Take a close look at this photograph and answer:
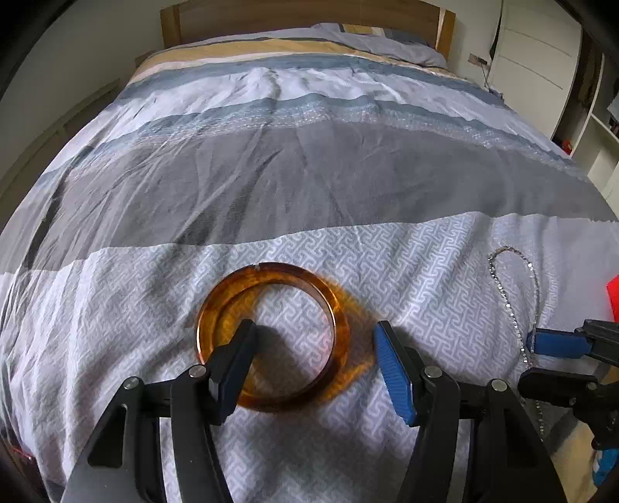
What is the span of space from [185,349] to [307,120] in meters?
0.252

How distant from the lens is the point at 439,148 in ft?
0.728

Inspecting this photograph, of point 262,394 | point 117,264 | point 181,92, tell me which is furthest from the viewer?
point 181,92

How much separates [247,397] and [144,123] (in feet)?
1.413

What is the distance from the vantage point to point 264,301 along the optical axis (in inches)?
4.63

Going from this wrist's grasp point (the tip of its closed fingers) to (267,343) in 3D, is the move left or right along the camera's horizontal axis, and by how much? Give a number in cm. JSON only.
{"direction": "left", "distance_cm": 2.2}

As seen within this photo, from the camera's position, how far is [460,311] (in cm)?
11.5

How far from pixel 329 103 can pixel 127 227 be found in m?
0.289

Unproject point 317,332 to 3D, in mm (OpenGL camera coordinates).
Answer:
(1, -33, -110)

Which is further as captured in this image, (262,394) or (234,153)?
(234,153)

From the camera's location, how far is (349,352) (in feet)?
0.341

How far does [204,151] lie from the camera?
0.651 feet

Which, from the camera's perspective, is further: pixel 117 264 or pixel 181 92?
pixel 181 92

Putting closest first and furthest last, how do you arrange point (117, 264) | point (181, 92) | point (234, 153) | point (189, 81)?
point (117, 264) → point (234, 153) → point (181, 92) → point (189, 81)

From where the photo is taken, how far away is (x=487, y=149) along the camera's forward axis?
25.4 cm

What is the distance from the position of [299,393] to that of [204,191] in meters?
0.153

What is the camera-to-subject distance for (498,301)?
11.9 cm

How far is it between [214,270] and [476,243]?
0.573ft

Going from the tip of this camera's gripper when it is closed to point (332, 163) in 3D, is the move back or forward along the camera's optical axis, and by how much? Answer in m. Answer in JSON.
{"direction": "forward", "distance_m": 0.055}

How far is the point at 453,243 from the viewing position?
141mm

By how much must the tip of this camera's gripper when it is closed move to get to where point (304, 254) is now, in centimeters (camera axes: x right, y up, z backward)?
(-0.5, 4.0, -0.4)

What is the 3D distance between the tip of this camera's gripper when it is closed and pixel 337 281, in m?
0.028

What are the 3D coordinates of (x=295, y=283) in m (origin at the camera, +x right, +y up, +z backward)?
(-0.010, -0.010, -0.121)

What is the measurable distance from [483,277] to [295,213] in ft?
0.435

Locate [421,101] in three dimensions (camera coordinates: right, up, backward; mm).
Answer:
(207, 313, -348)

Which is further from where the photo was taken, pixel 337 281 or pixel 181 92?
pixel 181 92

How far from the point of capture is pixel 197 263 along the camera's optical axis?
0.128m
